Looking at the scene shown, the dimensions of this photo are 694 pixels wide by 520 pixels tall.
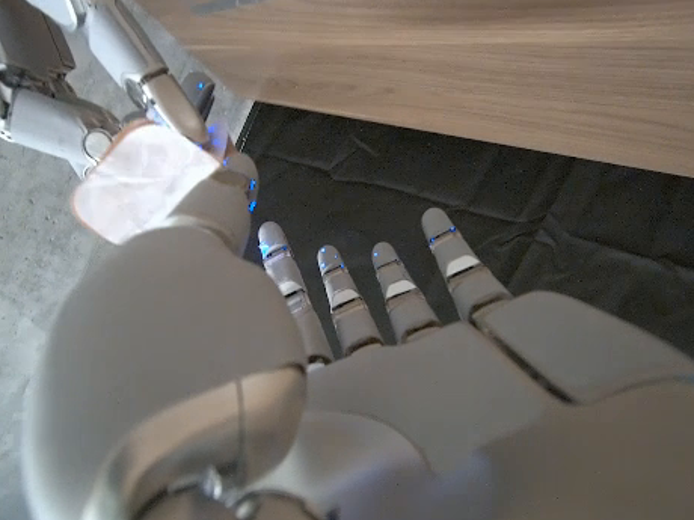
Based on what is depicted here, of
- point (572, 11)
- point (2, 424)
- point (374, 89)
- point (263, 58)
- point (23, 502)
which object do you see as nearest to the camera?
point (572, 11)

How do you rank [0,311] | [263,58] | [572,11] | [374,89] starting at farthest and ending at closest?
[0,311] > [263,58] > [374,89] > [572,11]

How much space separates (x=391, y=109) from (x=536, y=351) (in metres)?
0.538

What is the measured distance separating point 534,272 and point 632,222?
108 mm

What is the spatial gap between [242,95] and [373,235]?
1.877 ft

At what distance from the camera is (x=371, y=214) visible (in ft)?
2.057

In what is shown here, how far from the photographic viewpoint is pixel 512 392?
0.059m

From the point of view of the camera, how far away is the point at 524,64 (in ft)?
1.134

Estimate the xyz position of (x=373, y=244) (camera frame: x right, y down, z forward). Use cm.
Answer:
(4.4, -2.4, 60.3)

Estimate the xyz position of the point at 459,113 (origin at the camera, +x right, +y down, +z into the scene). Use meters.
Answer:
(0.148, -0.180, 0.471)

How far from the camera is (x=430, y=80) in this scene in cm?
44.0

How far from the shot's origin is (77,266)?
776 mm

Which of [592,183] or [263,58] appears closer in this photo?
[592,183]

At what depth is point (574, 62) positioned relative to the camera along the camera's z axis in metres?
0.319

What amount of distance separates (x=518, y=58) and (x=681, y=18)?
0.114 metres

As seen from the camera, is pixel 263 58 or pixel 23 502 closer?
pixel 263 58

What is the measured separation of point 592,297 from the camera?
41.4 centimetres

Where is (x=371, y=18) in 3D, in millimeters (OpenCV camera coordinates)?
(26, -252, 392)

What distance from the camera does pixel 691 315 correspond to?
0.366 m

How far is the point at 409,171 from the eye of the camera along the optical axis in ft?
2.018

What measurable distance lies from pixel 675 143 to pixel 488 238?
20.1 cm

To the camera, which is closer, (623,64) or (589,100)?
(623,64)

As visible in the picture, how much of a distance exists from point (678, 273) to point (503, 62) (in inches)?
10.66
